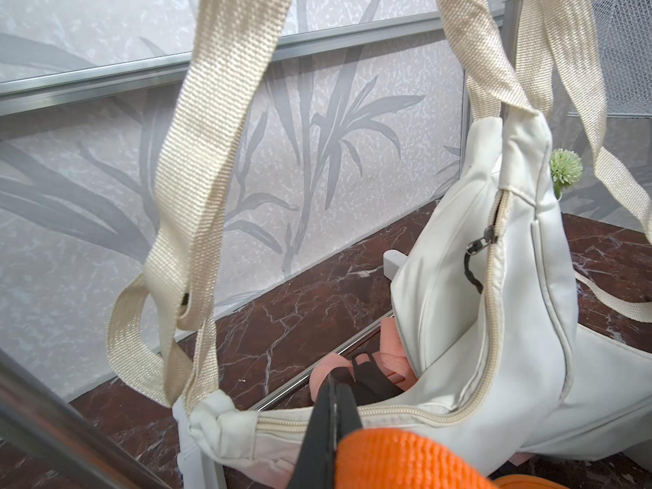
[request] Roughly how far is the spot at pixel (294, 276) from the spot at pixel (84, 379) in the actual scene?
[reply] approx. 399 mm
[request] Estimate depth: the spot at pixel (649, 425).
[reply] approx. 219 mm
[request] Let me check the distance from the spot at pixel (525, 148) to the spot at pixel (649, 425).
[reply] approx. 253 mm
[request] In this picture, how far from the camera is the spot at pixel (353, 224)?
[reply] approx. 684 mm
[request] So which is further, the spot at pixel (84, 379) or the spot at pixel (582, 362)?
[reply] the spot at pixel (84, 379)
